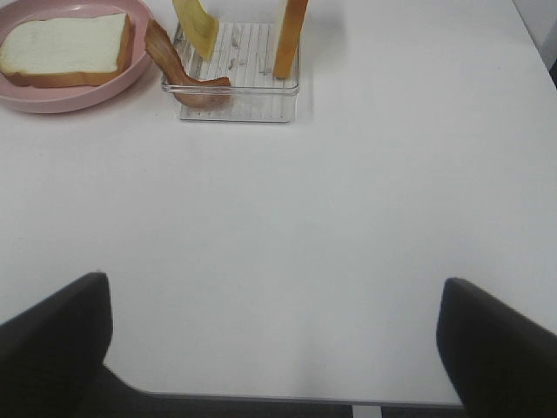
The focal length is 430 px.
Question: Horizontally in the image, which side of the plate at <31, 99> is the gripper on?
A: left
B: right
Answer: B

Question: Would moving right or moving left take the gripper away from the yellow cheese slice at <200, 26>?
A: left
B: right
Answer: B

Question: Given the plate at <31, 99>, is the yellow cheese slice at <200, 26> down or up from it in the picture?
A: up
B: down
Answer: A

Question: Would the fingertips overshoot the yellow cheese slice at <200, 26> if the gripper advanced 97 cm?
A: Yes
B: No
Answer: A

